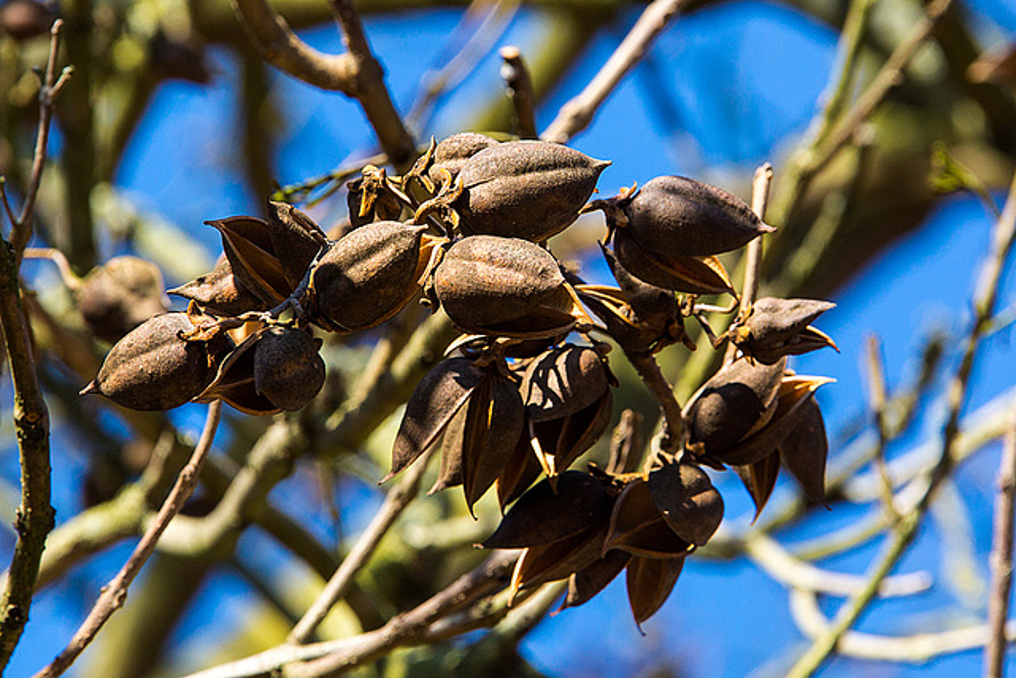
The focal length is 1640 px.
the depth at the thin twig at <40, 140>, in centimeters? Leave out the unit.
44.4

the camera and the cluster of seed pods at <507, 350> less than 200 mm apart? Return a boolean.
False

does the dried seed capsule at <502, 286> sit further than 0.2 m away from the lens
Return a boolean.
True

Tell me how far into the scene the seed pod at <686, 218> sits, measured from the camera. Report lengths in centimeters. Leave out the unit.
38.5

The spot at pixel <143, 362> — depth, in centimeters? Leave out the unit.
37.4

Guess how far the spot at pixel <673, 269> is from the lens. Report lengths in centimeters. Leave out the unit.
39.5

